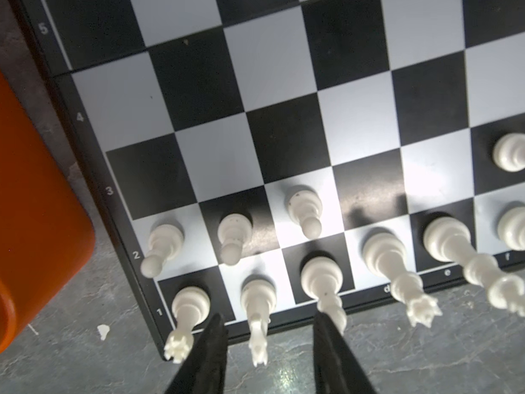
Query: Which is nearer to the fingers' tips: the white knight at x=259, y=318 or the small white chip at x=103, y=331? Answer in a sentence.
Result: My pick is the white knight.
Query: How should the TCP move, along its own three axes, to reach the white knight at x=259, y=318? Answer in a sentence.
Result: Shift 0.1 inches left, 0.8 inches down and 0.7 inches forward.
